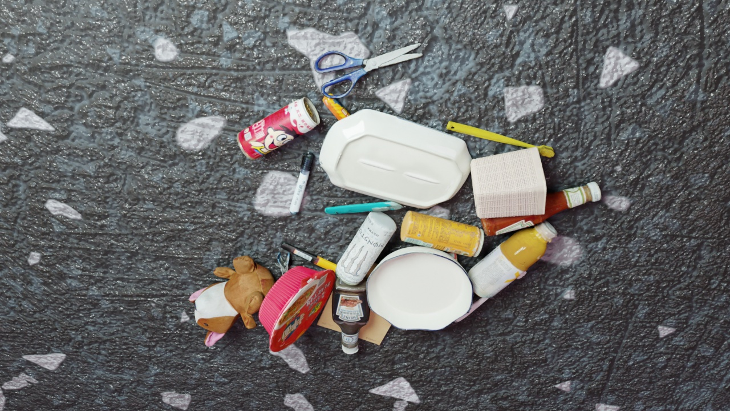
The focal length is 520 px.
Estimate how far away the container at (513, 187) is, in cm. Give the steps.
Endpoints: (472, 182), (546, 182)
Physical size ≈ 12.4 cm
Size in the image = 546 - 472 = 74 px
Depth = focal length * physical size / size in the image = 520 * 12.4 / 74 = 87.1 cm
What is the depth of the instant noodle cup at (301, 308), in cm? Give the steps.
Endpoints: (331, 270), (270, 350)
Physical size ≈ 19.6 cm
Size in the image = sqrt((331 - 270)^2 + (350 - 270)^2) = 101 px
Depth = focal length * physical size / size in the image = 520 * 19.6 / 101 = 100.9 cm
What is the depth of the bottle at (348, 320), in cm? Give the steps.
Endpoints: (353, 285), (347, 354)
Physical size ≈ 14.4 cm
Size in the image = sqrt((353 - 347)^2 + (354 - 285)^2) = 69 px
Depth = focal length * physical size / size in the image = 520 * 14.4 / 69 = 108.5 cm
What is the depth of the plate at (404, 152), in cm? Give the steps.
Endpoints: (324, 138), (467, 178)
Physical size ≈ 25.1 cm
Size in the image = sqrt((467 - 324)^2 + (178 - 138)^2) = 148 px
Depth = focal length * physical size / size in the image = 520 * 25.1 / 148 = 88.2 cm
